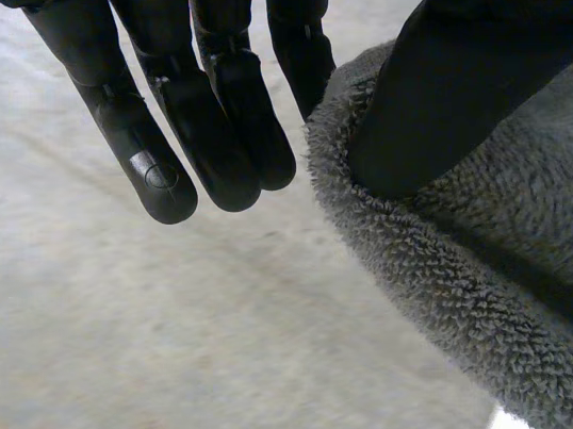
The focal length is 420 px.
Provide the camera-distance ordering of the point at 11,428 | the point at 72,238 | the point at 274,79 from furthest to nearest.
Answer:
the point at 274,79 → the point at 72,238 → the point at 11,428

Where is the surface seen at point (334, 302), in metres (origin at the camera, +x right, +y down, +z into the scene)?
(0.074, 0.136, 0.646)

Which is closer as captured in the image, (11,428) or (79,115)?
(11,428)

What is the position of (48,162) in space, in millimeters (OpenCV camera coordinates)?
(-382, -84, 663)

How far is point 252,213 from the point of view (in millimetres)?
678

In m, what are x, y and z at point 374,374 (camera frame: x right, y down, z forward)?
(0.130, 0.237, 0.618)

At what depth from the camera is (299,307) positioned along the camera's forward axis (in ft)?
2.09

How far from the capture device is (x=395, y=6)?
2.827 ft

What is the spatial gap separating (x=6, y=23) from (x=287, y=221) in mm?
618

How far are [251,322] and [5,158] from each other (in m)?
0.47

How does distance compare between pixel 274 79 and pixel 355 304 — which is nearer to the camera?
pixel 355 304

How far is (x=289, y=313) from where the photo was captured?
0.63 m

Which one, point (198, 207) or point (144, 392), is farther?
point (198, 207)

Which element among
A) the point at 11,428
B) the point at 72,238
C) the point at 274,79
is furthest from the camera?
the point at 274,79

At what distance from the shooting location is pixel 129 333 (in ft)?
1.95

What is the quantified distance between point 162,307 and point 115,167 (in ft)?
0.79

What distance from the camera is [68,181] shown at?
65.7 centimetres

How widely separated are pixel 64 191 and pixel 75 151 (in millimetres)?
70

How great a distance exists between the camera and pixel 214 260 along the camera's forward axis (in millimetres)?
644

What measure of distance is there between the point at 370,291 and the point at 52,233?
0.50 metres

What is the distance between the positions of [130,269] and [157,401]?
0.19 metres

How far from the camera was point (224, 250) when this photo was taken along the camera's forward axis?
0.65m

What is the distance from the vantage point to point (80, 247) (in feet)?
2.05
